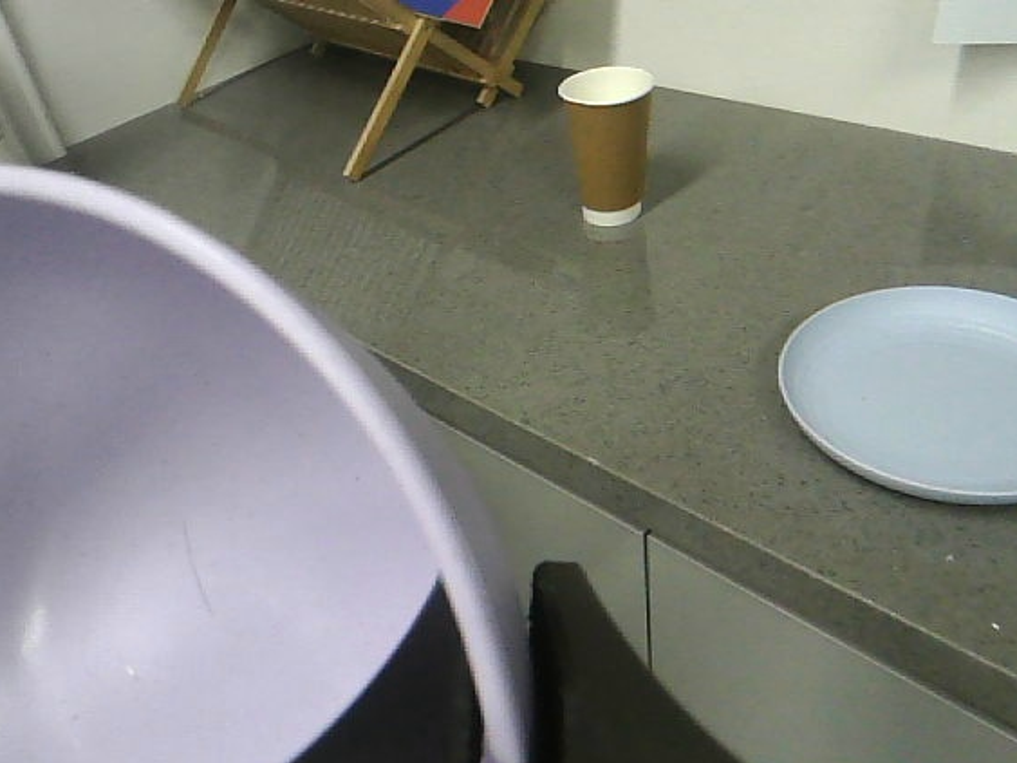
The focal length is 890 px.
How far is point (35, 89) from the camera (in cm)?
120.9
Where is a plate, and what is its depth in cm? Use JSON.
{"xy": [951, 393], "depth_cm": 64.3}
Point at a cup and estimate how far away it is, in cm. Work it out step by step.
Pixel: (609, 98)
Edges: (606, 67), (606, 225)
Apparent size = 225 - 67 = 158 px
Actual size: about 15.0 cm
Distance from the camera = focal length * actual size / apparent size = 890 * 15.0 / 158 = 84.5 cm
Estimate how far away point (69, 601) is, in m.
0.16
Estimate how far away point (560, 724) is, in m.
0.08
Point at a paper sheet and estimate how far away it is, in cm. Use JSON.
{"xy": [954, 31], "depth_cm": 83.4}
